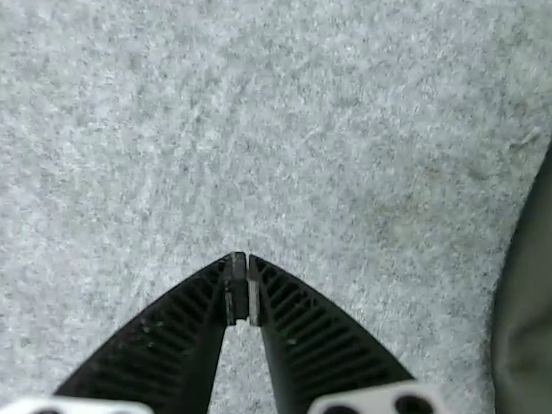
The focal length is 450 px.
Operator: Can you tell how much farther the camera is from pixel (460, 366) than from pixel (180, 8) in millimetres? Number only.
Robot: 27
Operator: the depth at pixel (464, 346) in millimetres? Number only.
Robot: 206
Operator: How far away from the viewer does pixel (33, 185) sit in millimetres? Number only.
Robot: 188
Operator: Are the camera and pixel (132, 307) separated by more than 110mm? (yes/no)
Robot: yes
Operator: What depth does the camera see pixel (277, 118) at in millimetres? Number only.
Robot: 188
Operator: what is distance of pixel (175, 203) to the camera
Measure in millimetres. Number only.
Robot: 191
Operator: What's the spatial distance between pixel (180, 8) and pixel (132, 307) in millimetres? Number only.
Robot: 126
